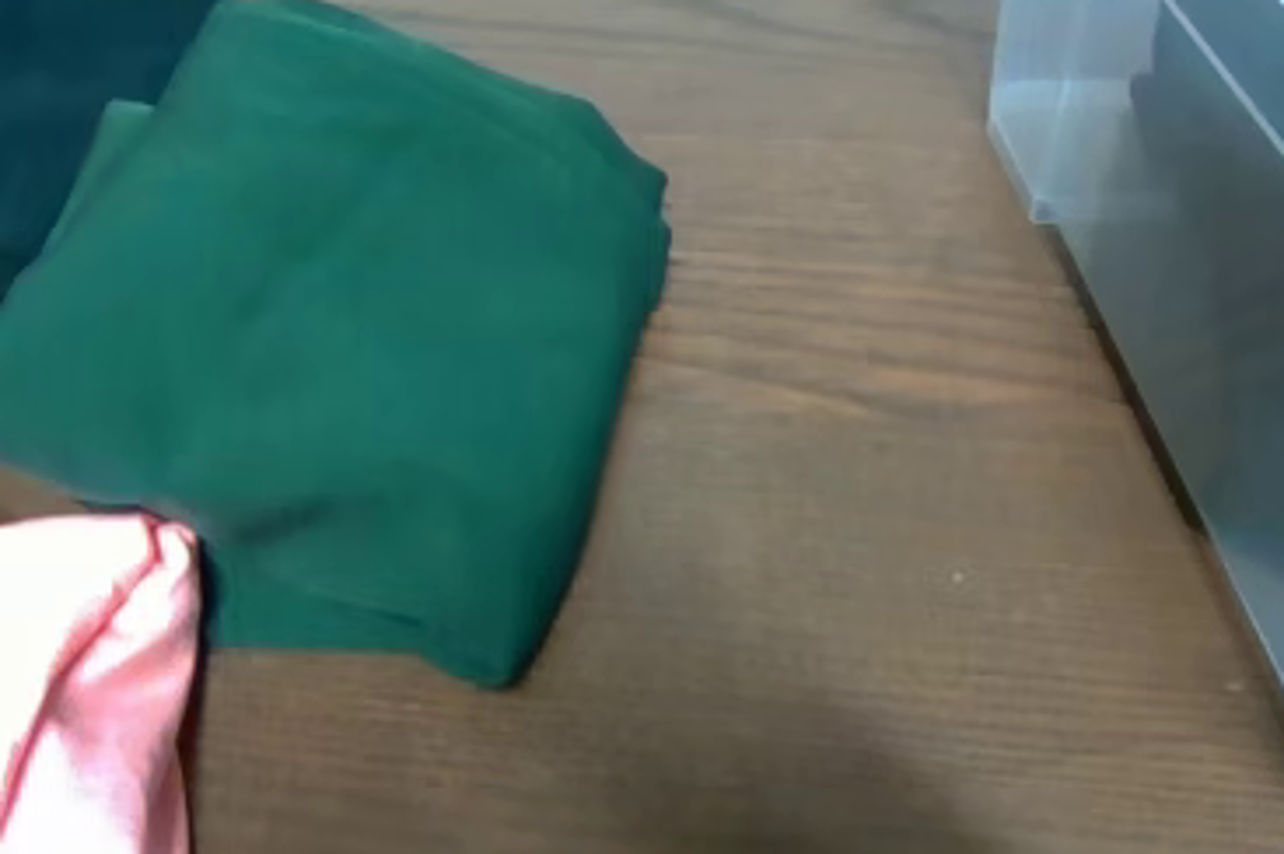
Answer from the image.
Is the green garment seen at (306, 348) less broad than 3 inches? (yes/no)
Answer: No
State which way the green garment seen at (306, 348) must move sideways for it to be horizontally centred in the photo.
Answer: right
